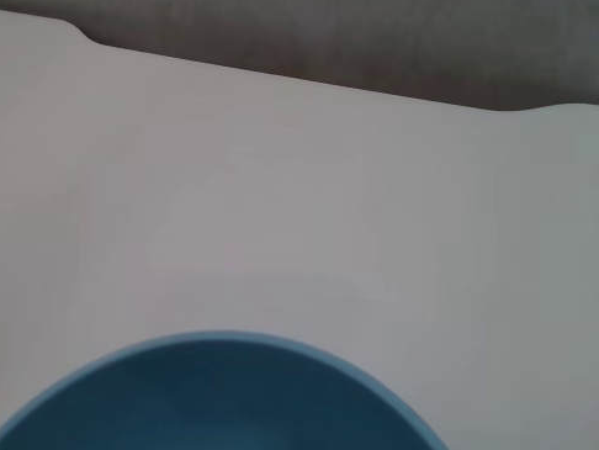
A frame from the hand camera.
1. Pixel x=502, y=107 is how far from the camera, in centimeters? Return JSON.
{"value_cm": 52.4}
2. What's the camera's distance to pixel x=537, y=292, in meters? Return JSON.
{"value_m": 0.370}
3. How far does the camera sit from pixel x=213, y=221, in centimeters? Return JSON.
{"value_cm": 42.6}
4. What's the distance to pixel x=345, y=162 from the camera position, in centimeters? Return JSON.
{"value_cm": 45.9}
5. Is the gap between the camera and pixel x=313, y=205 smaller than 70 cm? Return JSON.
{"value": true}
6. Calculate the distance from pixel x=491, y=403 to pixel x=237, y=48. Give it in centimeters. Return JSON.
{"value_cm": 35.9}
